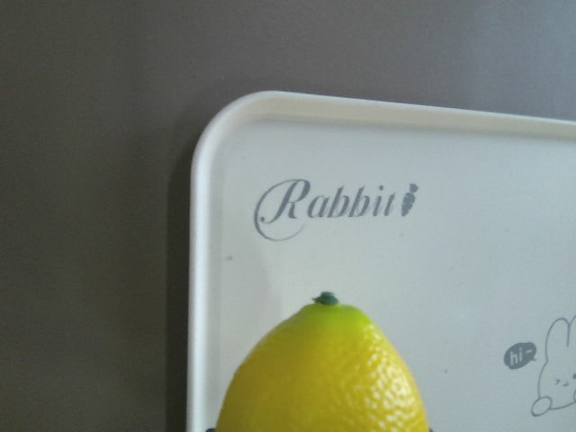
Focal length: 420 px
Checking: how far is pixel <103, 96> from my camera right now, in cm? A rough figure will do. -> 16cm
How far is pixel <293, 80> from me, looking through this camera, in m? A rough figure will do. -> 0.18m
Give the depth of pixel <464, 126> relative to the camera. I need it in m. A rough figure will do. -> 0.22m
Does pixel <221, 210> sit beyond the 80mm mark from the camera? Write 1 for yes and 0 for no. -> 1
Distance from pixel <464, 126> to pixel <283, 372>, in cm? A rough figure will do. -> 17cm
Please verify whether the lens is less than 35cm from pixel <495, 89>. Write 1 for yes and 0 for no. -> 1
